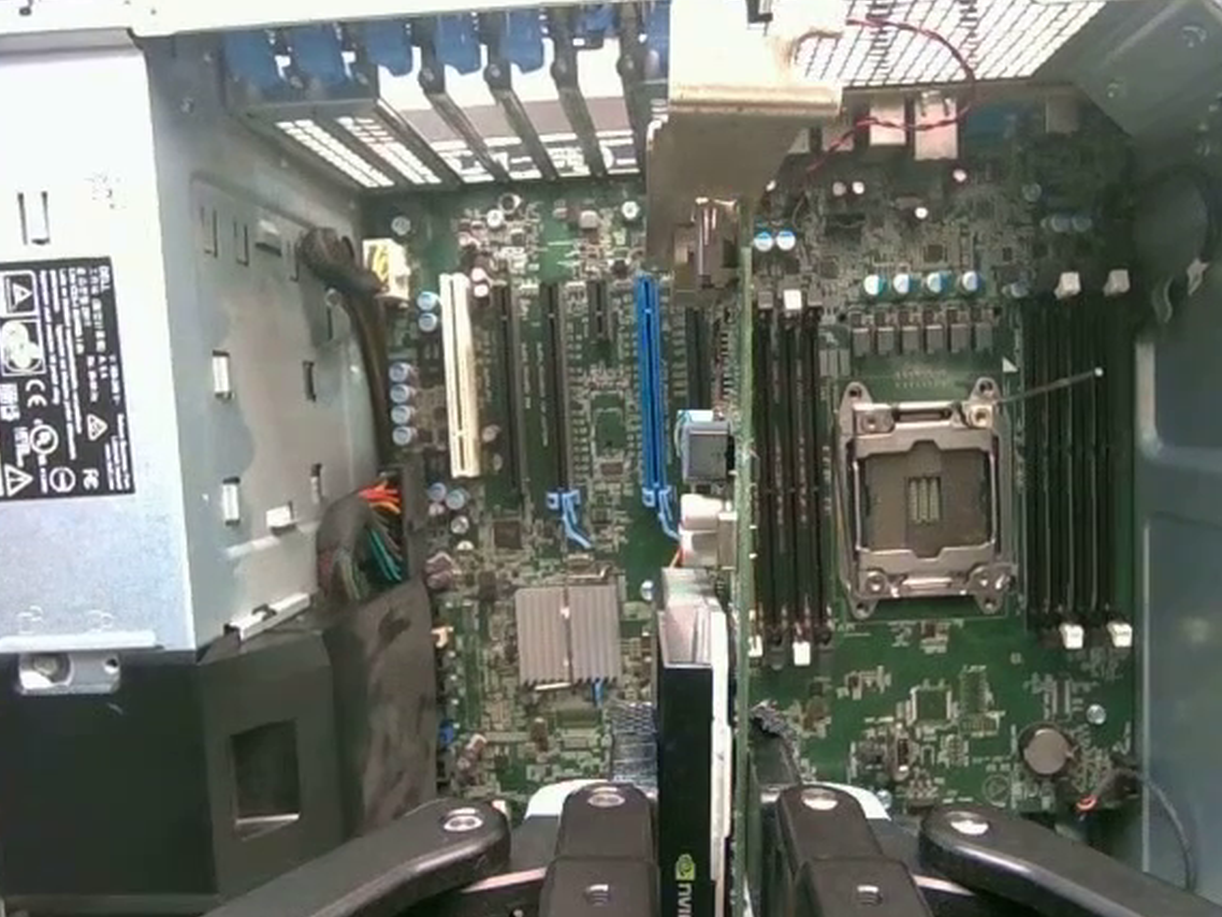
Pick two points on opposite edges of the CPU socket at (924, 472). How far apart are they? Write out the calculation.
Actual size ≈ 8.4 cm
Edges: (922, 402), (928, 595)
Apparent size = √((928 − 922)² + (595 − 402)²) = 193 px
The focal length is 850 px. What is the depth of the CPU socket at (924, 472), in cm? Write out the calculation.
Distance = focal length × actual size / apparent size = 850 × 8.4 / 193 = 37.0 cm
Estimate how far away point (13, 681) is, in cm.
23.4
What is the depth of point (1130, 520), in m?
0.364
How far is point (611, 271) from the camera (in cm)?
36.5
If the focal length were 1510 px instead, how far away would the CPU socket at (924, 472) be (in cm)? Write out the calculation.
Distance = focal length × actual size / apparent size = 1510 × 8.4 / 193 = 65.7 cm
